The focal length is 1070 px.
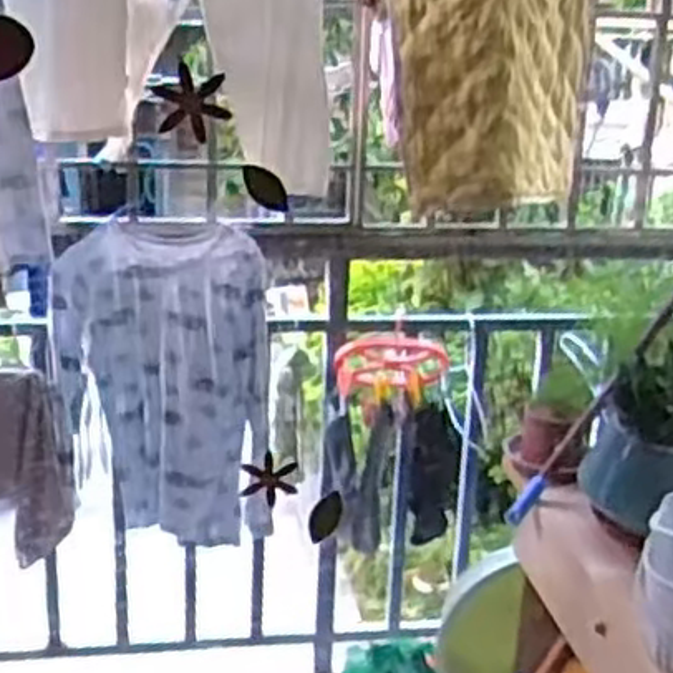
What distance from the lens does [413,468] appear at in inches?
90.16

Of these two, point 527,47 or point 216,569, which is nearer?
point 527,47

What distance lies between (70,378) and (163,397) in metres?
0.196

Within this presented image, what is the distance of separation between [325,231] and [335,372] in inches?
10.98

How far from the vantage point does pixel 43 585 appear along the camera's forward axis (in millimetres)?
2222

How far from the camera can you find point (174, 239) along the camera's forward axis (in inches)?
75.84

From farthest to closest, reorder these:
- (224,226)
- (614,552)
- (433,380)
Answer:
(433,380) > (224,226) > (614,552)

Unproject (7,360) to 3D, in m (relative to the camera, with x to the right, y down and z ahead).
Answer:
(-0.621, 0.045, 2.006)

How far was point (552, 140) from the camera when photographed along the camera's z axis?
66.99 inches

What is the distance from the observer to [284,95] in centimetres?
186.2

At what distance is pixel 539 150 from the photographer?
166.5cm

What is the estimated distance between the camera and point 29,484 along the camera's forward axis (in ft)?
6.942

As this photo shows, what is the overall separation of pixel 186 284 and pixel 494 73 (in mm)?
656

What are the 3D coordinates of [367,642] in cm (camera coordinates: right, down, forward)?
(6.3, 62.7, 220.0)

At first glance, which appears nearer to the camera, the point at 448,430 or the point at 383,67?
the point at 383,67

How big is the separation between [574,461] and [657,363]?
20.8 cm

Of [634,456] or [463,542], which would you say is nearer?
[634,456]

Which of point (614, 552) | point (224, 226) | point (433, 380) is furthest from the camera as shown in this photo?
point (433, 380)

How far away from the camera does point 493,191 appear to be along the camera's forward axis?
5.310 feet

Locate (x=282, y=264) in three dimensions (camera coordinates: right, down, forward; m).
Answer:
(-0.106, -0.143, 2.104)

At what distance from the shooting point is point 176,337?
191.5cm

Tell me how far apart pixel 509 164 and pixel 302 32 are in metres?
0.463

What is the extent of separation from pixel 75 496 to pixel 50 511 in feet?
0.194
